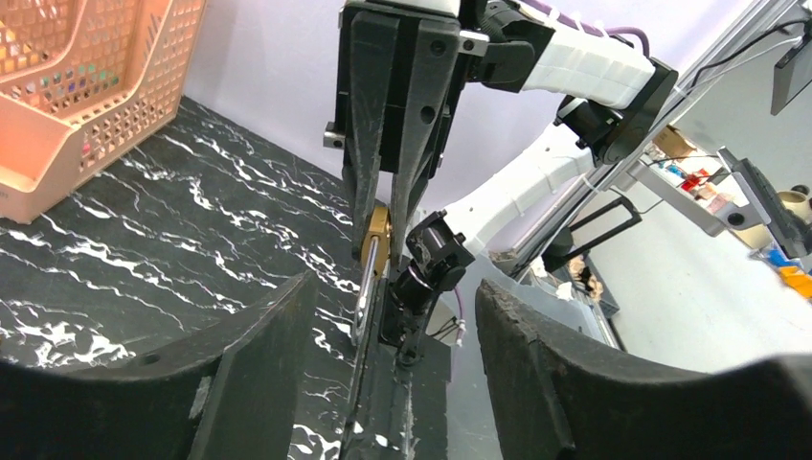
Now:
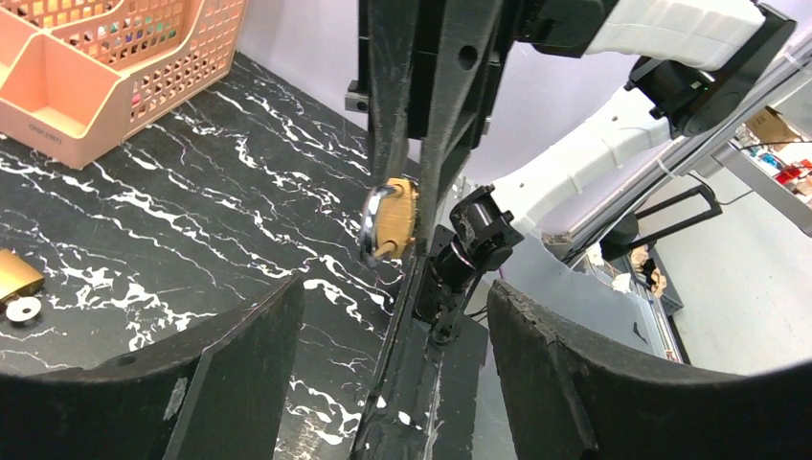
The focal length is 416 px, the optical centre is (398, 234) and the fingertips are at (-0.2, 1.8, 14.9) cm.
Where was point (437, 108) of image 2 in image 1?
[405, 153]
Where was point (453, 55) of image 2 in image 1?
[416, 113]
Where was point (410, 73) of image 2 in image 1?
[382, 124]
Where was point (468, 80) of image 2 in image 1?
[428, 131]
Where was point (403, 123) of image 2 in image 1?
[378, 163]
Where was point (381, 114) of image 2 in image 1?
[362, 157]
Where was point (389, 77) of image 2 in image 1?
[367, 128]
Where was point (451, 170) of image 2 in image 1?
[415, 198]
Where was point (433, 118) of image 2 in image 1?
[402, 160]
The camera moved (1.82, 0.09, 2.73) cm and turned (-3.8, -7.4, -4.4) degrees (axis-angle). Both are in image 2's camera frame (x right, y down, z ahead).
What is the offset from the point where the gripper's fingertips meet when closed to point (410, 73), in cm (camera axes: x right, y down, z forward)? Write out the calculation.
In image 1: (382, 124)
Lens distortion: small
With the camera's turn undone = (382, 124) rotated by (3.8, 7.4, 4.4) degrees = (446, 94)
Disparity in x = 446 - 410 = 36 px
Pixels from centre = 446 - 398 = 48 px
Depth = (focal length × move right - pixels from centre × move ahead) / disparity = (416 × 1.82 - 48 × 2.73) / 36 = (757.12 - 131.04) / 36 = 626.08 / 36 = 17.4 cm
Right of the camera = (x - centre x) × depth / focal length = (410 - 398) × 17.4 / 416 = 0.5 cm
Down from the camera = (y - centre y) × depth / focal length = (73 - 234) × 17.4 / 416 = -6.7 cm
Offset = (right, down, depth) - fingertips = (0.5, -6.7, 17.4) - (-0.2, 1.8, 14.9) = (0.7, -8.5, 2.5) cm
Between the fingers? no
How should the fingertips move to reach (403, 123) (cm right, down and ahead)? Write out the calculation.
In image 1: (378, 163)
Lens distortion: small
With the camera's turn undone = (378, 163) rotated by (3.8, 7.4, 4.4) degrees = (439, 135)
Disparity in x = 439 - 403 = 36 px
Pixels from centre = 439 - 398 = 41 px
Depth = (focal length × move right - pixels from centre × move ahead) / disparity = (416 × 1.82 - 41 × 2.73) / 36 = (757.12 - 111.93) / 36 = 645.19 / 36 = 17.9 cm
Right of the camera = (x - centre x) × depth / focal length = (403 - 398) × 17.9 / 416 = 0.2 cm
Down from the camera = (y - centre y) × depth / focal length = (123 - 234) × 17.9 / 416 = -4.8 cm
Offset = (right, down, depth) - fingertips = (0.2, -4.8, 17.9) - (-0.2, 1.8, 14.9) = (0.4, -6.6, 3.0) cm
Between the fingers? no
